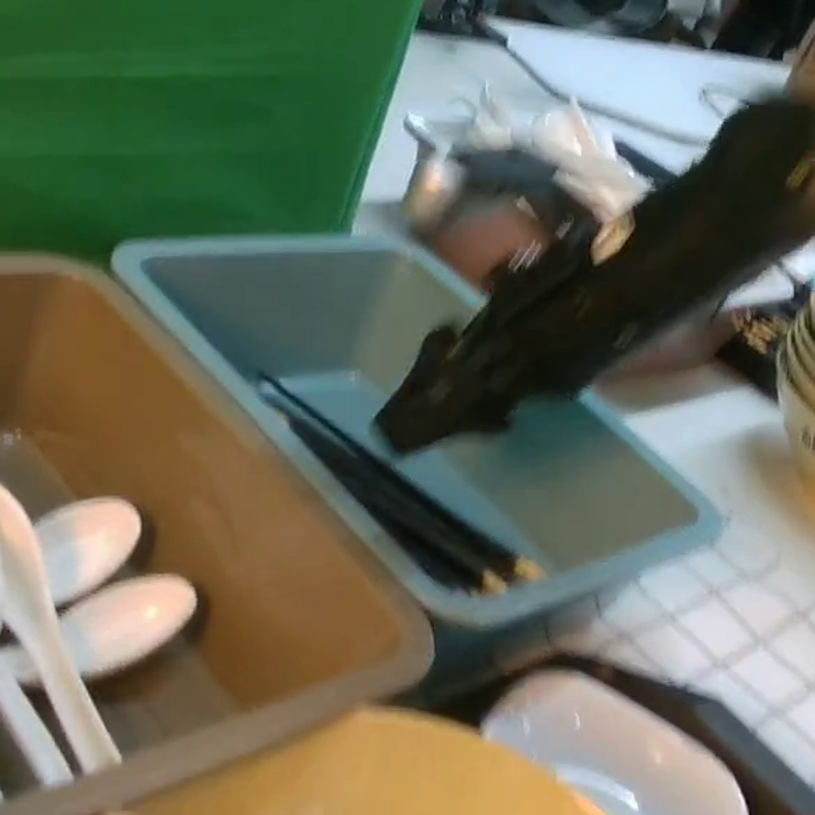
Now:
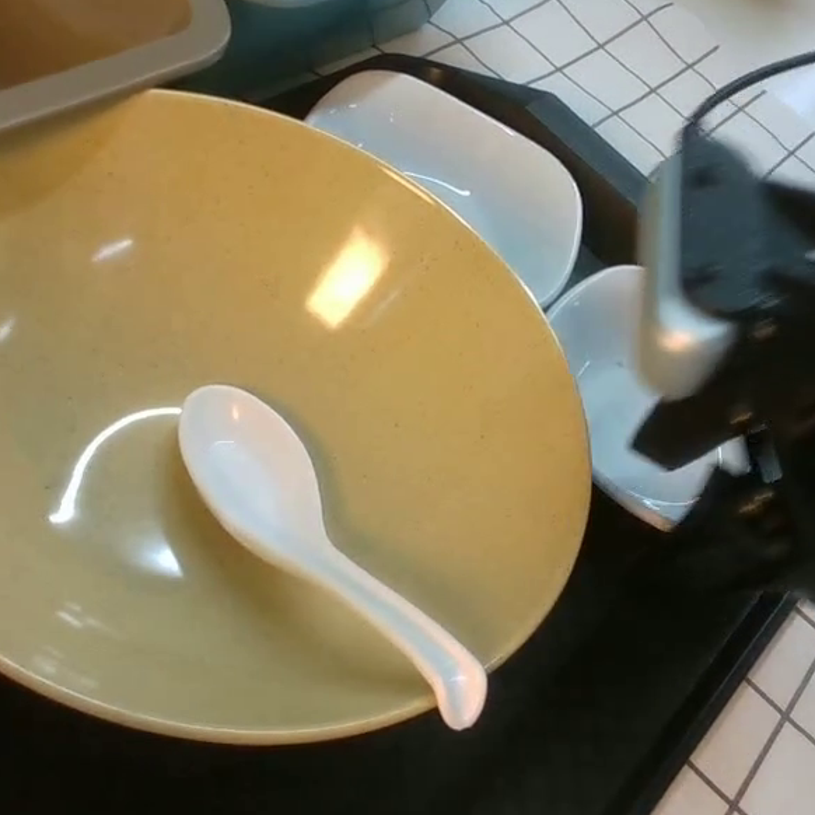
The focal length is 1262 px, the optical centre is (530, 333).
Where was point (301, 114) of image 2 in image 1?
[482, 715]
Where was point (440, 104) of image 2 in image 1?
[611, 704]
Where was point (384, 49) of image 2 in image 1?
[558, 645]
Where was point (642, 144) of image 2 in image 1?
[805, 748]
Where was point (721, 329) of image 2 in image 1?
out of view
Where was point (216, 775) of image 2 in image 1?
out of view
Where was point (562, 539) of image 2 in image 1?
out of view
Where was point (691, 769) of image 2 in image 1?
out of view
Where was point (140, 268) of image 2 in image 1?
out of view
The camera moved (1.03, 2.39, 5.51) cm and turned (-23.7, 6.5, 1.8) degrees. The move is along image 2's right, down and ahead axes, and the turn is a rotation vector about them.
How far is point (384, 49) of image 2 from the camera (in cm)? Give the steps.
In image 1: (558, 645)
Lens distortion: small
Without the rotation = (558, 645) rotated by (23.7, -6.5, -1.8) degrees = (415, 116)
Shift in y = 116 - 49 = 67 px
Pixels from centre = 116 - 333 = -217 px
Depth = (focal length * move down - pixels from centre * move ahead) / shift = (1262 * 2.39 - (-217) * 5.51) / 67 = (3016.18 - (-1195.67)) / 67 = 4211.85 / 67 = 62.9 cm
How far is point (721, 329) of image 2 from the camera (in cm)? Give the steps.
In image 1: out of view, so can't triangulate
Estimated depth ≈ 35.0 cm
